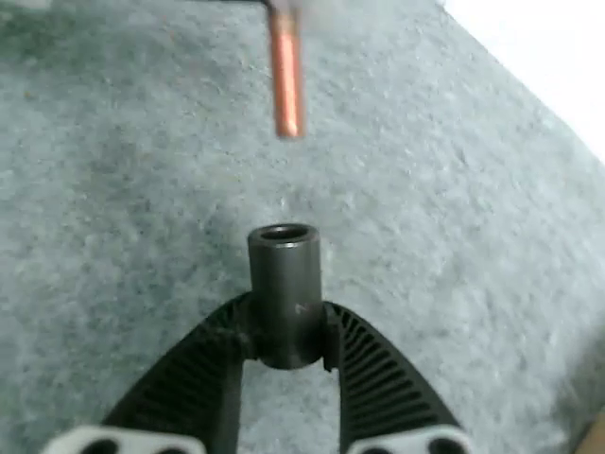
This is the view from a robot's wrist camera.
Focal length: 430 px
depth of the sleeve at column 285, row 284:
106 millimeters
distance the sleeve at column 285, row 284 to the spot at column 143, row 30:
209 millimeters
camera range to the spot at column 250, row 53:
275 millimeters
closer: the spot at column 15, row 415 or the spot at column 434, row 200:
The spot at column 15, row 415
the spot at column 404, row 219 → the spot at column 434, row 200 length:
34 millimeters
